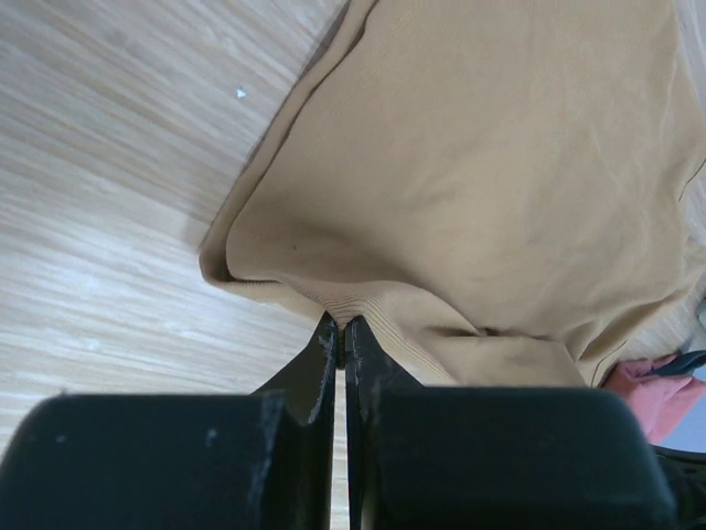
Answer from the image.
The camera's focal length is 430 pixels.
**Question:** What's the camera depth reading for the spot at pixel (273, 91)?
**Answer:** 7.3 inches.

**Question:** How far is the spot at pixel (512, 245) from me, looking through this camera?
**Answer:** 12.4 inches.

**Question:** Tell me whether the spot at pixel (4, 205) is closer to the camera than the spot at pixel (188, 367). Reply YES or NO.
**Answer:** YES.

